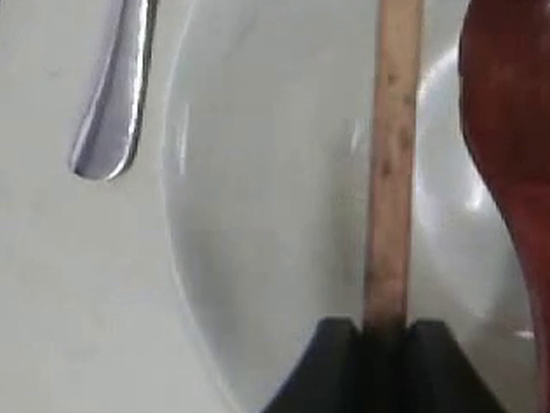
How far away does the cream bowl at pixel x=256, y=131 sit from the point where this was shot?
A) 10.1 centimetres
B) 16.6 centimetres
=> B
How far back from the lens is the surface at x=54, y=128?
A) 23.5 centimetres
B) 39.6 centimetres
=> A
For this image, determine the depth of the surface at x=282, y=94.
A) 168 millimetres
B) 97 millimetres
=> A
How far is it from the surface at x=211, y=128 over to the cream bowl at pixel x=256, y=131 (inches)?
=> 0.4 inches
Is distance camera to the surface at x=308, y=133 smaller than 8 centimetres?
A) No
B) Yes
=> A
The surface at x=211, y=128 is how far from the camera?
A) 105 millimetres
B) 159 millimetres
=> B
